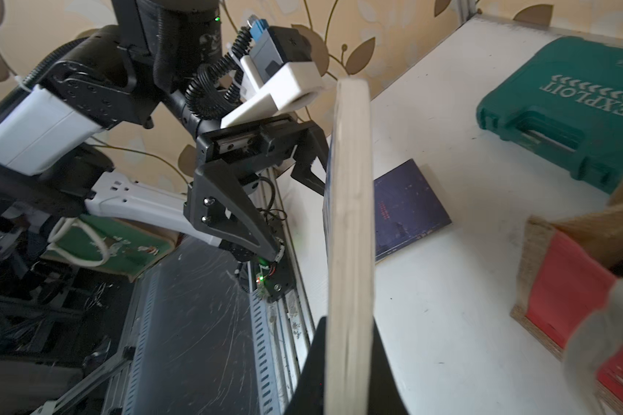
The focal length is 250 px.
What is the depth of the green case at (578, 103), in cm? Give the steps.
Physical size ≈ 19.0 cm
Endpoints: (548, 159), (609, 46)
Apparent size = √((609 - 548)² + (159 - 46)²) = 128 px
Depth = focal length × physical size / apparent size = 250 × 19.0 / 128 = 37.1 cm
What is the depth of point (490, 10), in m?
0.67
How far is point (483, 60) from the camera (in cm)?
56.4
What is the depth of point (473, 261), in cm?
36.6
